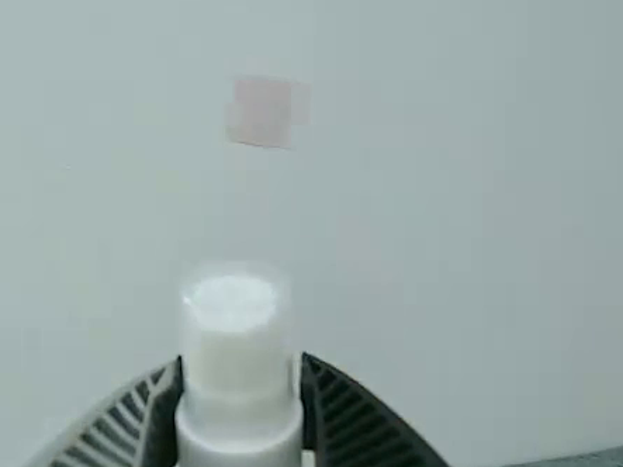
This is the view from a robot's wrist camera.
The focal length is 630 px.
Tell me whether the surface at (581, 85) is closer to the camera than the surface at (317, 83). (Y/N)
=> N
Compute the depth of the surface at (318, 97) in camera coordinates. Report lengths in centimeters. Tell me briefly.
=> Estimated at 55.7 centimetres.
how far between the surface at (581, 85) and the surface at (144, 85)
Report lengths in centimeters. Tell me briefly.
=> Somewhere around 42.0 centimetres.
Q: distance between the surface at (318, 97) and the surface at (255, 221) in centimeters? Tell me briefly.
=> 12.1 centimetres or so.
